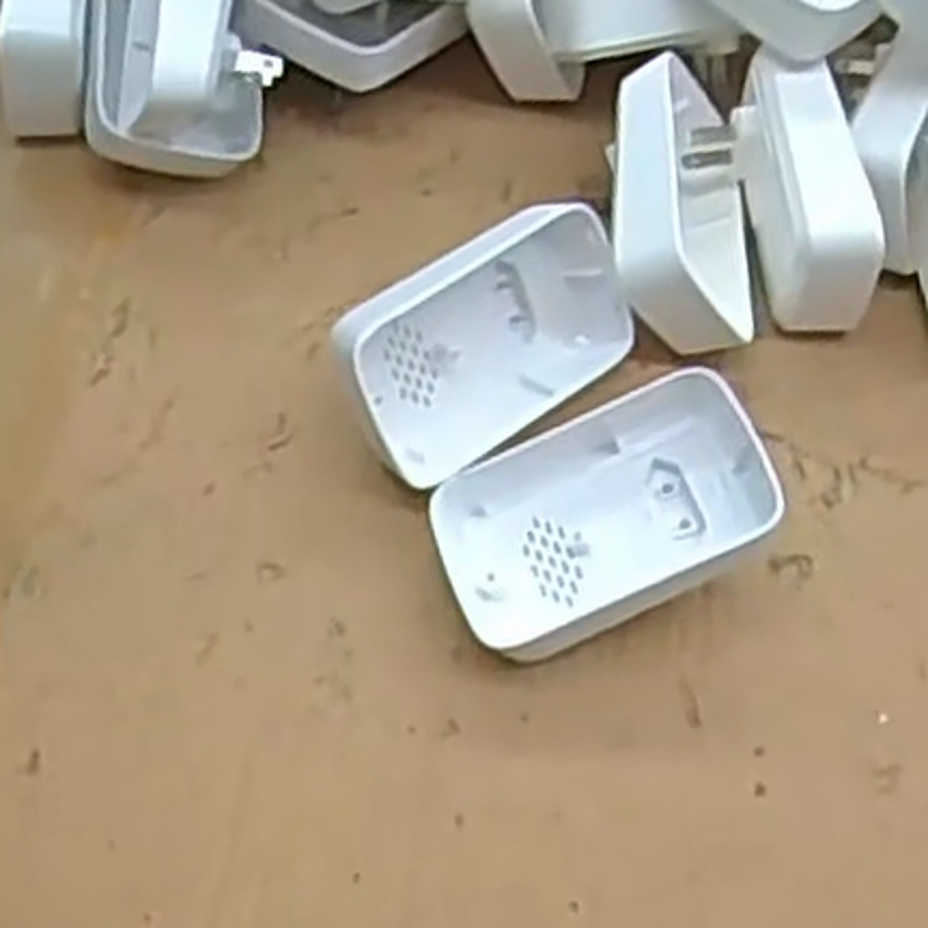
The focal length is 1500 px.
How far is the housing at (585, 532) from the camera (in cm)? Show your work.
Opposite edges: (452, 595), (765, 446)
True span ≈ 10.3 cm
Span in pixels = √((765 - 452)² + (595 - 446)²) = 347 px
Depth = focal length · true span / span in pixels = 1500 · 10.3 / 347 = 44.5 cm
